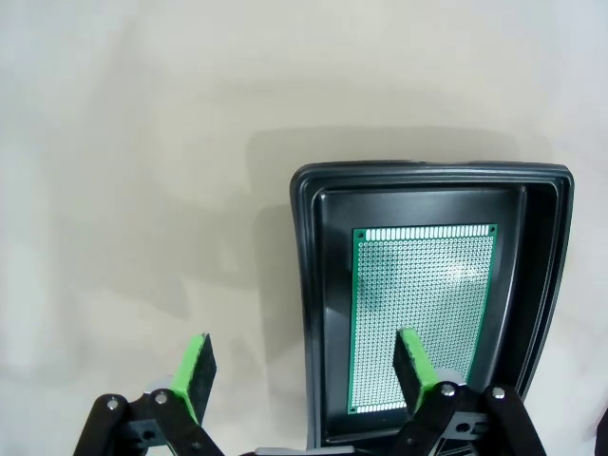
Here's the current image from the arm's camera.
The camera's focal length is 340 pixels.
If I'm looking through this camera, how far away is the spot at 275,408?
0.195 meters from the camera.
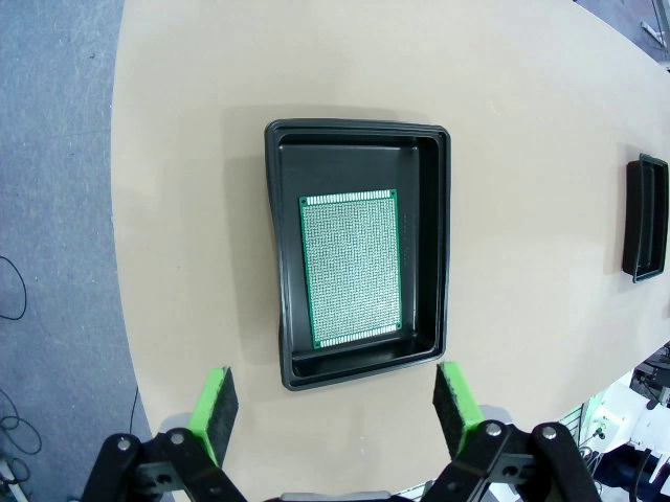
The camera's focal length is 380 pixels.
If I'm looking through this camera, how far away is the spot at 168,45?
0.219 meters from the camera.
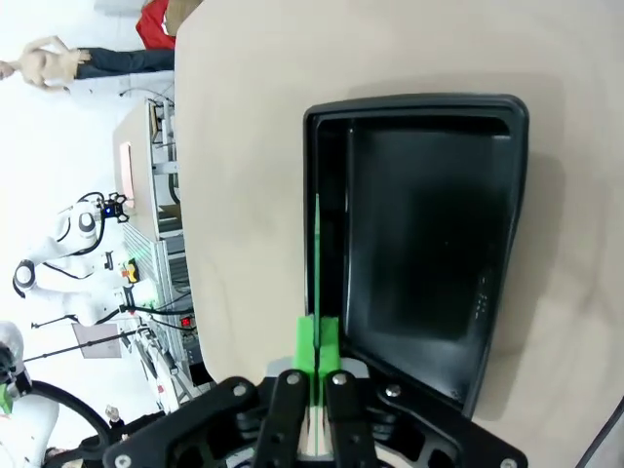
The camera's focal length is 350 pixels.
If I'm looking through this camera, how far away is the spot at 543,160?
0.133 meters from the camera.
